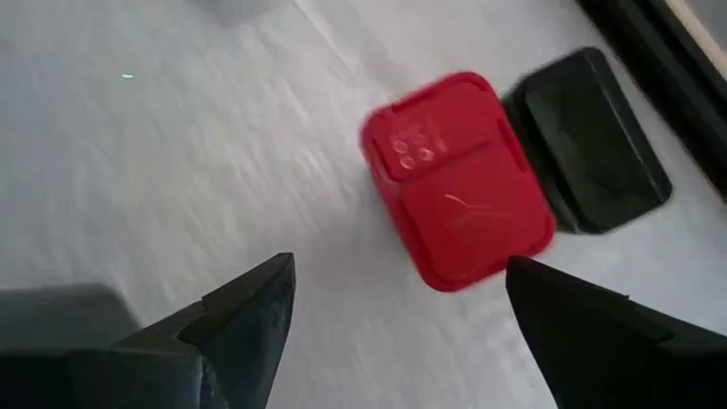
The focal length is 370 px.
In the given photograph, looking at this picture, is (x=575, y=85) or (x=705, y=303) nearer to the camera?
(x=575, y=85)

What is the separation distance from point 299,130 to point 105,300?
0.481 feet

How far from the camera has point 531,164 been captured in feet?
0.392

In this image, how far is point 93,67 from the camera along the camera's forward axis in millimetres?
218

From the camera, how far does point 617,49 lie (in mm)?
196

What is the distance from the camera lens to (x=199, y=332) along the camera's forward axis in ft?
0.205

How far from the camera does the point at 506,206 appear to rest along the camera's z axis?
116 millimetres

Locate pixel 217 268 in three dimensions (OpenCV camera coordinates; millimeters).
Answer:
(-82, 35, 207)

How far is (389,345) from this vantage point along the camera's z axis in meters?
0.199

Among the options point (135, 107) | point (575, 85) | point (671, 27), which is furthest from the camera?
point (135, 107)

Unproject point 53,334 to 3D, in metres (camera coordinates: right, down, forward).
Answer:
(-0.169, 0.069, 0.199)

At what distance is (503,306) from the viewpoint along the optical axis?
0.196m

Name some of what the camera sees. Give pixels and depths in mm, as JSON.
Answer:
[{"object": "dark tin", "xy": [585, 135], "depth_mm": 115}, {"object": "red-topped spice tin", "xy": [461, 181], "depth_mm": 118}]

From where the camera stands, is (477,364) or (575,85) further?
(477,364)

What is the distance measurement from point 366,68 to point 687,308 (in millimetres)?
212

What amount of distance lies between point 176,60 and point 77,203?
10.2 centimetres

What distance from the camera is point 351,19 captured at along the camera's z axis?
208 millimetres
